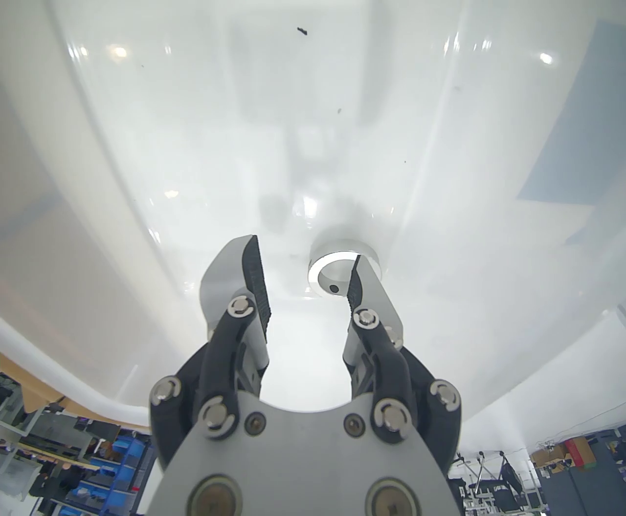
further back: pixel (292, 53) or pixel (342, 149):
pixel (342, 149)
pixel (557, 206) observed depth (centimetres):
12.8
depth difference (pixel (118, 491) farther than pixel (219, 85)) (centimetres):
342.6
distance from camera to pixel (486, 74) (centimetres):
9.3
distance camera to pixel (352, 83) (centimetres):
10.1
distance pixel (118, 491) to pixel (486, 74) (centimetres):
621.4
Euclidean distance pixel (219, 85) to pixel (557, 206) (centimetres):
19.7
